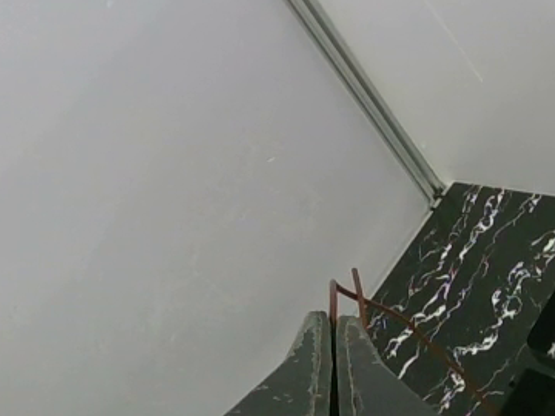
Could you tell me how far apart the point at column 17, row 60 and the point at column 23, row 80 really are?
2.3 cm.
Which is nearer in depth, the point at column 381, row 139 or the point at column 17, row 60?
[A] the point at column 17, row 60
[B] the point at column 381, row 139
[A] the point at column 17, row 60
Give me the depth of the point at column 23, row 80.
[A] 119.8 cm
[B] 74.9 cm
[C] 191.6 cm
[B] 74.9 cm
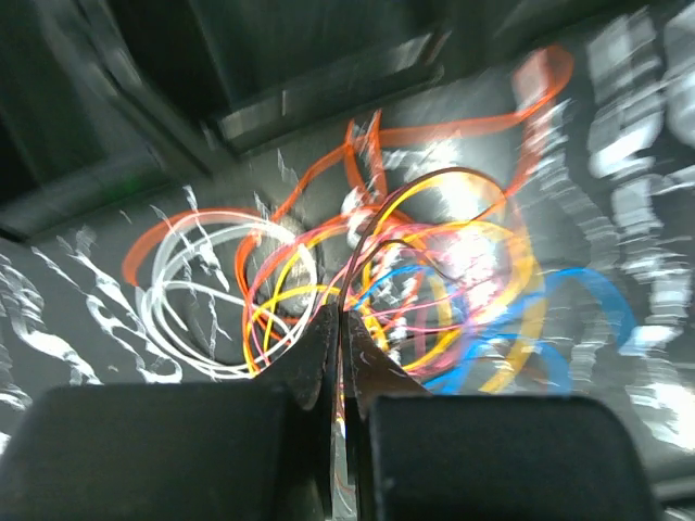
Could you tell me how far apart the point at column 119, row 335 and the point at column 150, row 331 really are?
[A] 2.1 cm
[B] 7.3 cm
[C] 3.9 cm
[A] 2.1 cm
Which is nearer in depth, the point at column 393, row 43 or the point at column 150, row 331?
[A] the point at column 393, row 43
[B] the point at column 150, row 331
[A] the point at column 393, row 43
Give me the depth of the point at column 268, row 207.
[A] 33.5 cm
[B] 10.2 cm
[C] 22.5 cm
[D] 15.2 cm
[C] 22.5 cm
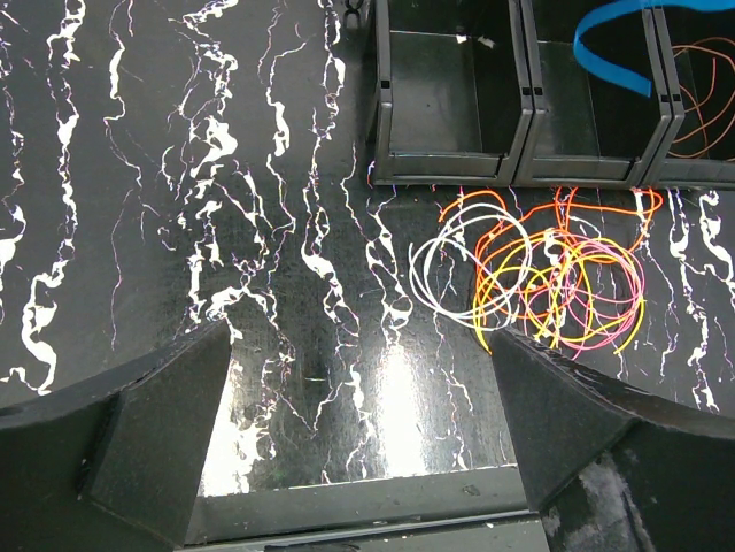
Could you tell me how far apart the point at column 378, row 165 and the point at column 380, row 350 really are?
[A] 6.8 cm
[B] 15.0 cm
[B] 15.0 cm
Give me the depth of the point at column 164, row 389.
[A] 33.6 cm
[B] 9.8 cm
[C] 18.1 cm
[B] 9.8 cm
